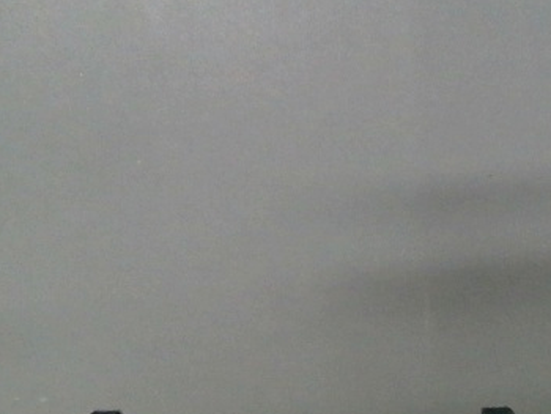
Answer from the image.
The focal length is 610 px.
What's the z-distance of the surface at 321,144 from the camera in cm?
~53.2 cm
Give the 3D distance separating the surface at 321,144 and the surface at 451,378. Report lengths in cm.
~26.0 cm
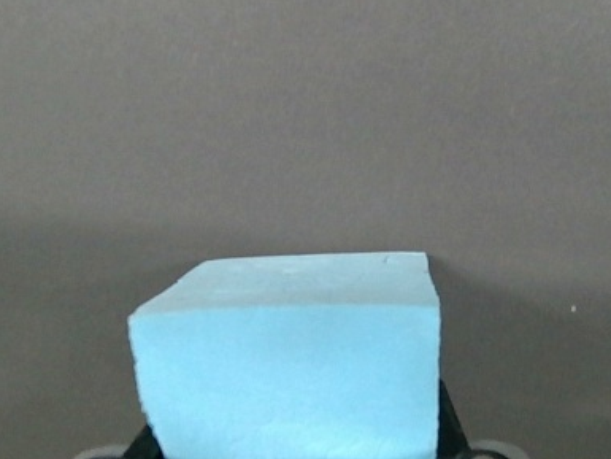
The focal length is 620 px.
What's the z-distance of the surface at 370,370 from the camera in cm?
~12.0 cm
Give the 3D distance separating the surface at 516,110 and the surface at 488,262. Report lengths in cm.
~4.4 cm
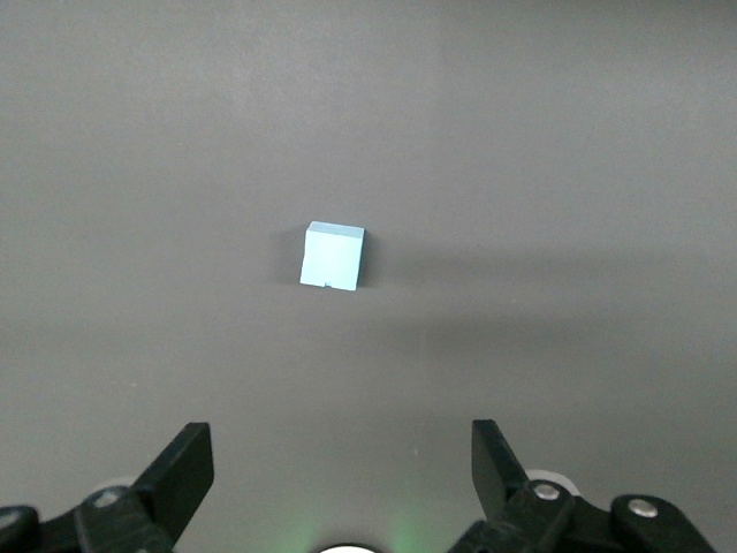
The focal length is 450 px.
What's the z-distance of the surface at 53,388 from the camera in cm?
~59.1 cm
Give the 3D distance separating the surface at 53,388 and the surface at 88,419. Report lengths in cm.
~6.1 cm
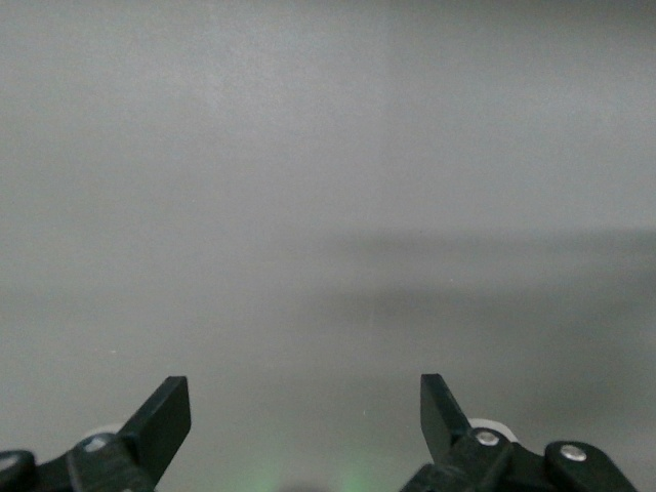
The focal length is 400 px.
What's the z-distance of the surface at 474,214 from the camera in cm?
~53.9 cm
Give the 3D distance separating the surface at 64,291 and the surface at 145,28. Report lengths in cm.
~37.2 cm
